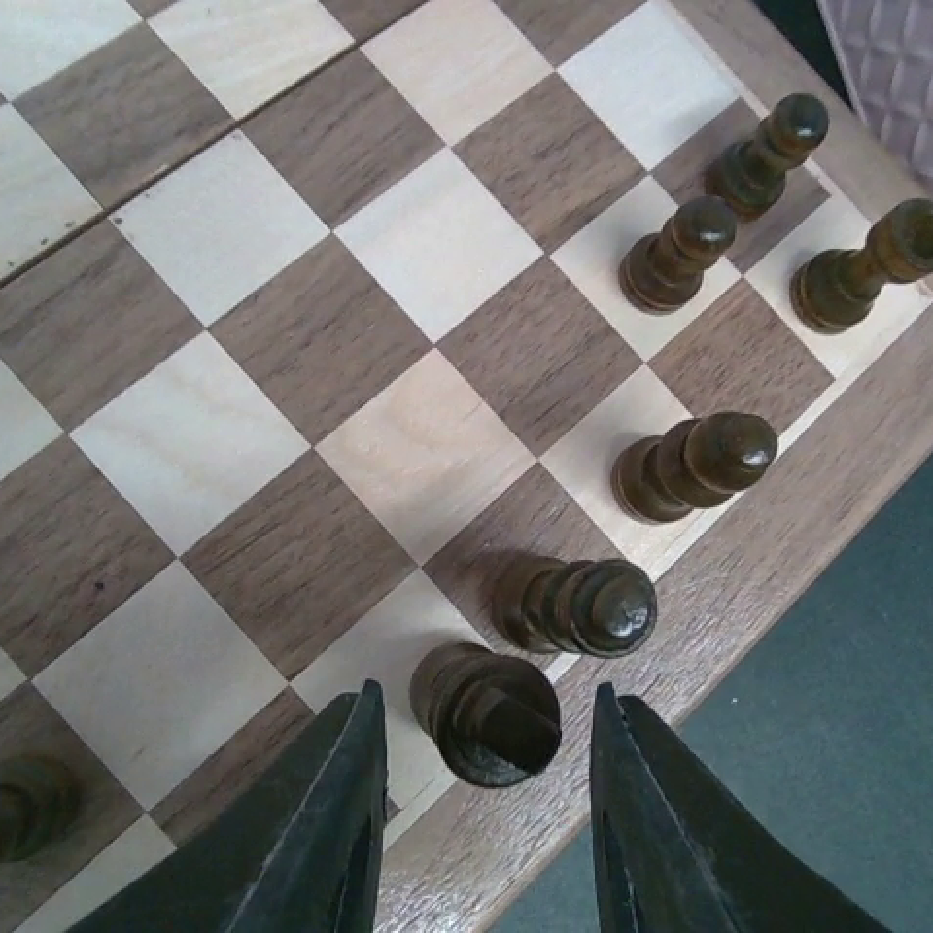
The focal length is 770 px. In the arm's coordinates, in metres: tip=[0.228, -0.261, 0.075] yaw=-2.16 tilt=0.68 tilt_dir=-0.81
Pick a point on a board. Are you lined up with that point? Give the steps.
Board: at (222, 457)
Spot straight below the gripper: (492, 735)
Gap right in the image ~ -0.042 m
Gap up in the image ~ 0.044 m
Image right, in the arm's axes = (cos(yaw), sin(yaw)) = (cos(-2.16), sin(-2.16)) = (-0.556, -0.831)
Image up, in the arm's axes = (-sin(yaw), cos(yaw)) = (0.831, -0.556)
Move = gap right * image right + gap up * image up = -0.042 * (-0.556, -0.831) + 0.044 * (0.831, -0.556) = (0.060, 0.010) m
New position = tip + move = (0.228, -0.261) + (0.060, 0.010) = (0.288, -0.251) m
Distance to move = sqrt(0.060**2 + 0.010**2) = 0.061 m
Lined up (within 0.02 m)? 0.061 >= 0.02, so no
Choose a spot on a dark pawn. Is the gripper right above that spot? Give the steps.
Dark pawn: at (706, 457)
Spot straight below the gripper: (492, 735)
Gap right in the image ~ 0.034 m
Gap up in the image ~ 0.039 m
Image right, in the arm's axes = (cos(yaw), sin(yaw)) = (cos(-2.16), sin(-2.16)) = (-0.556, -0.831)
Image up, in the arm's axes = (-sin(yaw), cos(yaw)) = (0.831, -0.556)
Move = gap right * image right + gap up * image up = 0.034 * (-0.556, -0.831) + 0.039 * (0.831, -0.556) = (0.014, -0.050) m
New position = tip + move = (0.228, -0.261) + (0.014, -0.050) = (0.242, -0.311) m
Distance to move = sqrt(0.014**2 + (-0.050)**2) = 0.052 m
Lined up (within 0.02 m)? 0.052 >= 0.02, so no
